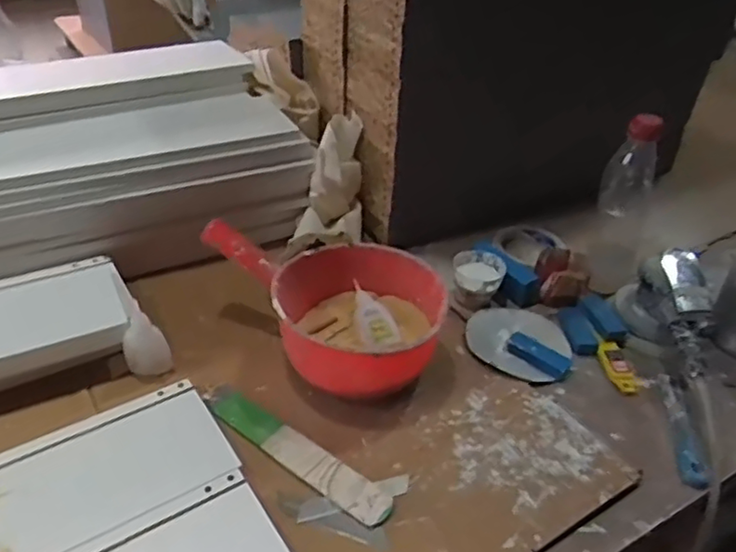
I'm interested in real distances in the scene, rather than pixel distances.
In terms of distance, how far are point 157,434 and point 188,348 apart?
0.145 metres

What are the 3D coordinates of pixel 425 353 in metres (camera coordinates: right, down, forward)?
(0.052, 0.070, 0.583)

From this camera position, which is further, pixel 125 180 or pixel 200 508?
pixel 125 180

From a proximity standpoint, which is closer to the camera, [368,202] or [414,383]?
[414,383]

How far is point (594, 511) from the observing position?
0.559 m

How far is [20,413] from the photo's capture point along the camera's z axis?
0.612 meters

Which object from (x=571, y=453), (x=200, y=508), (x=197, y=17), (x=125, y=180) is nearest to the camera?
(x=200, y=508)

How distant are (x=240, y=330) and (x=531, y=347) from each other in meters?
0.319

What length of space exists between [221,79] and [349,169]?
8.88 inches

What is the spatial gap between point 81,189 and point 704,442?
76.4 centimetres

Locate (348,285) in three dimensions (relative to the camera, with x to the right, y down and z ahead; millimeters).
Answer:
(-21, 11, 724)

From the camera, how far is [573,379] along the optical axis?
0.703 meters

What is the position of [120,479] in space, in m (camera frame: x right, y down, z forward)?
(-0.205, 0.169, 0.536)

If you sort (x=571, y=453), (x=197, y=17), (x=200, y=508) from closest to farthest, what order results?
(x=200, y=508), (x=571, y=453), (x=197, y=17)

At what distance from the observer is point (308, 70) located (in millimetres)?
915

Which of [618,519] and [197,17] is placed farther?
[197,17]

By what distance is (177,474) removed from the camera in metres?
0.549

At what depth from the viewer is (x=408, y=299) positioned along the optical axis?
711mm

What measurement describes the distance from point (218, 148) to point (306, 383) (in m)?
0.363

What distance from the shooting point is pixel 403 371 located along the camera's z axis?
567 millimetres

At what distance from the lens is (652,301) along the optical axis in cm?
71.8

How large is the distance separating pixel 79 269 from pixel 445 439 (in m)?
0.415

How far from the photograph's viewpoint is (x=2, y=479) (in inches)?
20.92
